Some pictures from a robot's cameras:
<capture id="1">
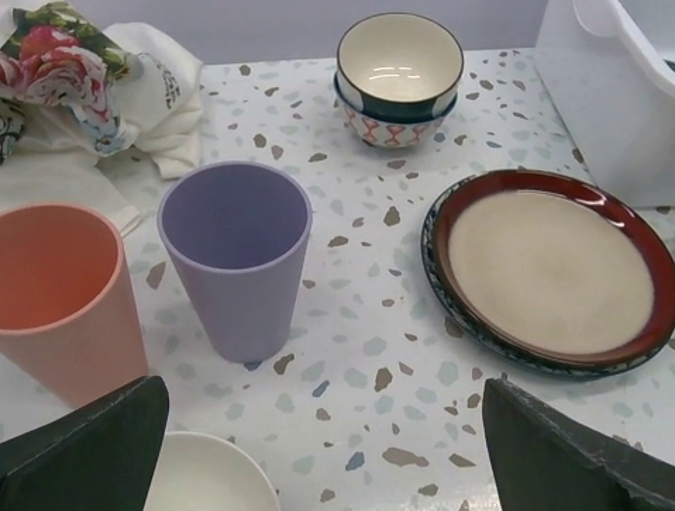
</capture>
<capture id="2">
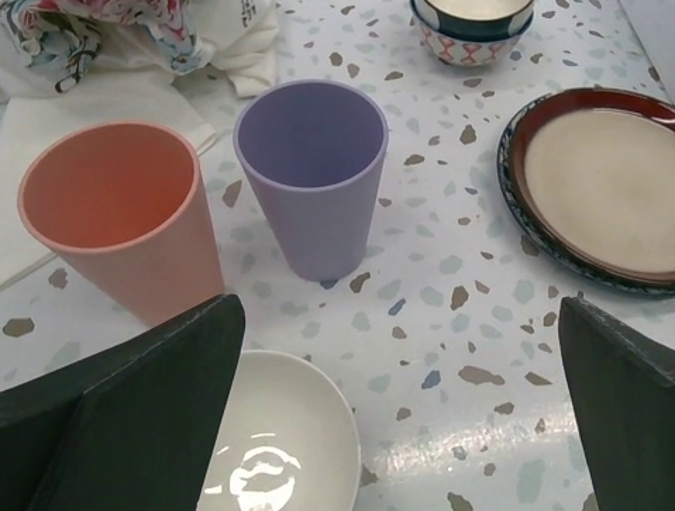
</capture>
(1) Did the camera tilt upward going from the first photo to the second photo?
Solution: no
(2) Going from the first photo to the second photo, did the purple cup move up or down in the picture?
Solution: up
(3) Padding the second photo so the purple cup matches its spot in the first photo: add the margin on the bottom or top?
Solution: top
